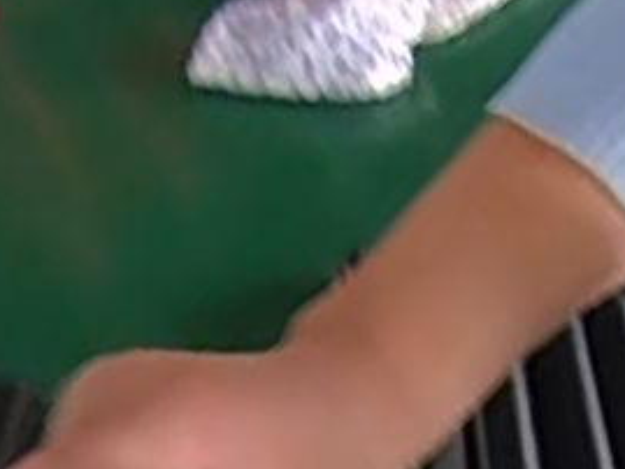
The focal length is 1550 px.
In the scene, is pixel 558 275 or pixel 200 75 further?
pixel 200 75

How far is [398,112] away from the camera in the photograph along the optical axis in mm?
885

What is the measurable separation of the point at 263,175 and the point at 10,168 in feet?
0.599

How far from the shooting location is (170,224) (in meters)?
1.050

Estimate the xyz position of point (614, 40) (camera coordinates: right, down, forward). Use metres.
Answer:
(0.093, -0.059, 0.468)

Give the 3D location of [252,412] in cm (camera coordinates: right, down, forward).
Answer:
(-1.4, 4.2, 37.0)

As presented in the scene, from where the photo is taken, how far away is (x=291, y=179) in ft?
3.541

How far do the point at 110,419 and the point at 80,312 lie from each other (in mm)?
686

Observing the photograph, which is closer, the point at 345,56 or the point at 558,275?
the point at 558,275

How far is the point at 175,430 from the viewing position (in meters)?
0.355

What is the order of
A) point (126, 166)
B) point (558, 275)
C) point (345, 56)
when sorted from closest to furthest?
point (558, 275) → point (345, 56) → point (126, 166)

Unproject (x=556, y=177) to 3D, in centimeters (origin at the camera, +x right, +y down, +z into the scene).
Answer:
(7.0, -1.6, 44.2)

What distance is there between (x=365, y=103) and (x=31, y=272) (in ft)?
0.881

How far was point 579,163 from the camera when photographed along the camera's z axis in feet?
1.456

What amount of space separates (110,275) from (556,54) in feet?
1.988

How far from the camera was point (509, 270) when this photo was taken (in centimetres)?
43.2

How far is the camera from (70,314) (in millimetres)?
1034

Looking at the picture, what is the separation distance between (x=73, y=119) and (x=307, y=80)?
19.3 cm

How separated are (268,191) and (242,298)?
0.253 feet

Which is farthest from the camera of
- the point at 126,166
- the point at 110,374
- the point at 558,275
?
the point at 126,166

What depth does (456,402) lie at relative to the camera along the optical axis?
1.403 feet

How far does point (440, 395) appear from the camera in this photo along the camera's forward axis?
0.423 meters
